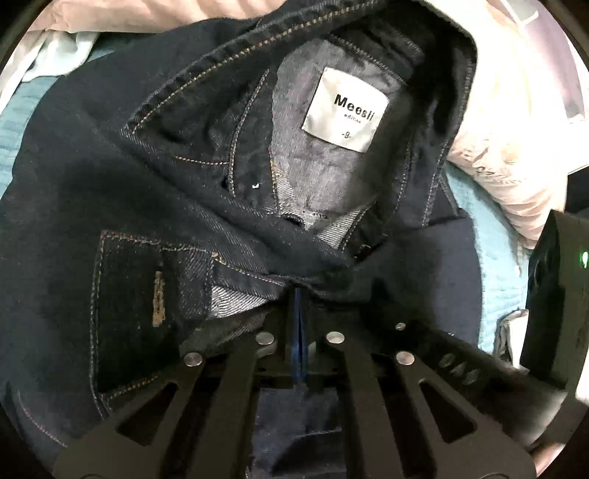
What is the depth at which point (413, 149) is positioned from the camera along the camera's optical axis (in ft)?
0.484

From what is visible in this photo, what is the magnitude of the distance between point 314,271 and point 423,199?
0.103m

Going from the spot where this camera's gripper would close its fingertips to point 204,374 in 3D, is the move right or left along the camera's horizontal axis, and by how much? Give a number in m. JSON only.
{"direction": "left", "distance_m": 0.030}

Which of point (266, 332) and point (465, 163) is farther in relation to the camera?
point (465, 163)

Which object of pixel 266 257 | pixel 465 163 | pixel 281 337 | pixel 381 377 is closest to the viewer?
pixel 381 377

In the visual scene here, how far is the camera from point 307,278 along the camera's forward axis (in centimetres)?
13.3

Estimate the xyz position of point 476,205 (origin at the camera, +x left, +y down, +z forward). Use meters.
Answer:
(-0.283, -0.052, 0.265)

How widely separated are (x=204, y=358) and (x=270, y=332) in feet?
0.093

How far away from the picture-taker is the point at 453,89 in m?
0.113

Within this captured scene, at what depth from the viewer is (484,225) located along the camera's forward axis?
0.268m

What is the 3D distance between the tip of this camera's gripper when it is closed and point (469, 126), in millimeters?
222

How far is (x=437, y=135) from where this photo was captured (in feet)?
0.457

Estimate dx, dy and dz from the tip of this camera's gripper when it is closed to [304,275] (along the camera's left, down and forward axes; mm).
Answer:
(-6, -13, 3)

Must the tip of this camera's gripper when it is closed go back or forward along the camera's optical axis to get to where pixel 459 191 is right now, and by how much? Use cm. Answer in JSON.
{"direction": "forward", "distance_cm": 11.3}

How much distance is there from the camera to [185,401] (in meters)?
0.047

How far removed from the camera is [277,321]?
9.1cm

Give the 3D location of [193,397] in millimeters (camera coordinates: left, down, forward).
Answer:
(31, 49, 51)

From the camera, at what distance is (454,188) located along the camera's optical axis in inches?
9.39

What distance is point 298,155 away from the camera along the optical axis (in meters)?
0.157

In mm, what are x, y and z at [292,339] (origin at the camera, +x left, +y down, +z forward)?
(1, 38, 79)

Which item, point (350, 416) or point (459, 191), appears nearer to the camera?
point (350, 416)

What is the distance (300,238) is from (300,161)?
0.065 m

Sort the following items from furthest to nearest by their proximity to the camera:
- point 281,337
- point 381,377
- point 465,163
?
point 465,163
point 281,337
point 381,377

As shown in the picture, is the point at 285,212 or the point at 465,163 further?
the point at 465,163

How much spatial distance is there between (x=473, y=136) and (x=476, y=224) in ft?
0.502

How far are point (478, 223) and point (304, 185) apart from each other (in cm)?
29.1
